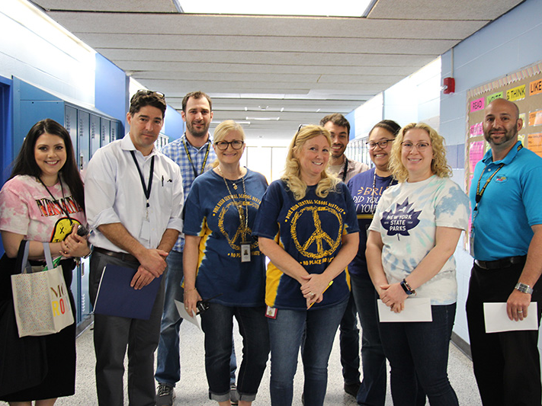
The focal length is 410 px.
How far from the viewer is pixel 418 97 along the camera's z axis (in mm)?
4886

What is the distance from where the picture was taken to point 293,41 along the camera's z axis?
3.18 metres

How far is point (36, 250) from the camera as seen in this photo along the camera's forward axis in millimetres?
1764

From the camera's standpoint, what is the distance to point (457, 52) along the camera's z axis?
3208mm

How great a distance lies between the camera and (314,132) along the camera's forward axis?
175 centimetres

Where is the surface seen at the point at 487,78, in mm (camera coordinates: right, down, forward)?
(1510, -871, 2797)

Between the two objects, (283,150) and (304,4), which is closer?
(304,4)

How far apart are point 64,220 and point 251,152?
16.8 m

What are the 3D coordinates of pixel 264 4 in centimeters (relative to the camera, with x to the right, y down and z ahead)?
(-4, -125, 254)

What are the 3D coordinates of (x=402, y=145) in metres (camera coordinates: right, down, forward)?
(0.58, -0.25, 1.77)

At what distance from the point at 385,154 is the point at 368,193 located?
0.22m

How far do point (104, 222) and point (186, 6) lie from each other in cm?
159

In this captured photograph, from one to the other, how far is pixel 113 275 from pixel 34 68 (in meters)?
2.22

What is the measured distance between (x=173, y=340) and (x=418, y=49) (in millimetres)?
2904

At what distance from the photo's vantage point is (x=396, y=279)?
5.58 ft

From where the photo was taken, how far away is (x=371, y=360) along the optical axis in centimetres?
206

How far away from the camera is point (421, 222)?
1.66 metres

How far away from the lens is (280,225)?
170cm

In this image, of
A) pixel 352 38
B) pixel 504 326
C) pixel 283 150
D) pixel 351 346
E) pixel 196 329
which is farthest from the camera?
pixel 283 150

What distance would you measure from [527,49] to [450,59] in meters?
0.97

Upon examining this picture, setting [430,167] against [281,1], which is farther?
[281,1]

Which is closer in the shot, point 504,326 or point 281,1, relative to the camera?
point 504,326

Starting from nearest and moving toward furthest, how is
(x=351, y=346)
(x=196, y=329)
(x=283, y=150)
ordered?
(x=351, y=346) → (x=196, y=329) → (x=283, y=150)
